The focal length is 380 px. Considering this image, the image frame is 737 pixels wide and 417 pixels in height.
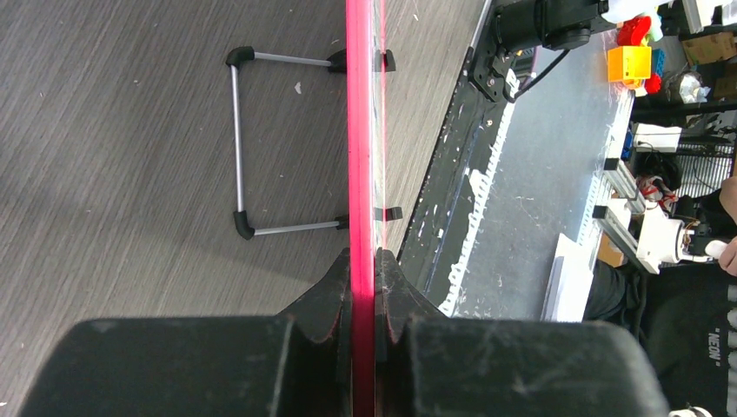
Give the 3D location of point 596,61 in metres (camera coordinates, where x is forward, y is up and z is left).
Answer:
(0.756, 0.305, -0.465)

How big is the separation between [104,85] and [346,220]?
22.7 centimetres

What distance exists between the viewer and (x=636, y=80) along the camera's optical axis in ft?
2.690

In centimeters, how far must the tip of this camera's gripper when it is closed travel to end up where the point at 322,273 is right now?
23.7

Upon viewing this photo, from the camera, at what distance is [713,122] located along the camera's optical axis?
2851 mm

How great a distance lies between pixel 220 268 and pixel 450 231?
299 mm

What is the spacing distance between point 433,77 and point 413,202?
0.512ft

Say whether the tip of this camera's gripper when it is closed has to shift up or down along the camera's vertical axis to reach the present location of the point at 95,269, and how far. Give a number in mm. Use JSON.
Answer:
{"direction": "down", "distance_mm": 23}

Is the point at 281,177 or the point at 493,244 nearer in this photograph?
the point at 281,177

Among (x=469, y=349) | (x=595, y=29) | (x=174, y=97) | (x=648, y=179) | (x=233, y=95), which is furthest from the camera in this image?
(x=648, y=179)

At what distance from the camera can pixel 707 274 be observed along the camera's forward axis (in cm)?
94.8

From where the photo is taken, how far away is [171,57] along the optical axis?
27.8 cm

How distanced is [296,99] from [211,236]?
0.144m

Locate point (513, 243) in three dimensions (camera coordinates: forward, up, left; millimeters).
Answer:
(603, -53, -234)

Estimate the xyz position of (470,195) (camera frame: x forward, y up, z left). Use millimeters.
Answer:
(523, 21, -143)

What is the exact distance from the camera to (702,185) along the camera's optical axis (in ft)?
9.925

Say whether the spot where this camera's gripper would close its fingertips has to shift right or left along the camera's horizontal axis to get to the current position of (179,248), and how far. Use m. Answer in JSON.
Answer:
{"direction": "left", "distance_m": 0.145}

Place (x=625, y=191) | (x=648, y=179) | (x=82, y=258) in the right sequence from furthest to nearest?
(x=648, y=179), (x=625, y=191), (x=82, y=258)

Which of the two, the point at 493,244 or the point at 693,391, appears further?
the point at 693,391

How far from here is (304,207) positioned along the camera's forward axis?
0.360m

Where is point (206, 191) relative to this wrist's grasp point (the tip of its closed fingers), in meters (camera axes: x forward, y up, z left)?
(0.153, 0.033, 0.128)

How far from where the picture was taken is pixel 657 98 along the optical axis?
8.904 feet

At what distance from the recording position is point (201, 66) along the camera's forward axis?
29.2 centimetres

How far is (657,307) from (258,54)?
1169 mm

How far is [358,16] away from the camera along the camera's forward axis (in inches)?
3.34

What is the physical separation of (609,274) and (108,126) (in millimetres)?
1184

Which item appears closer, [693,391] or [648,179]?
[693,391]
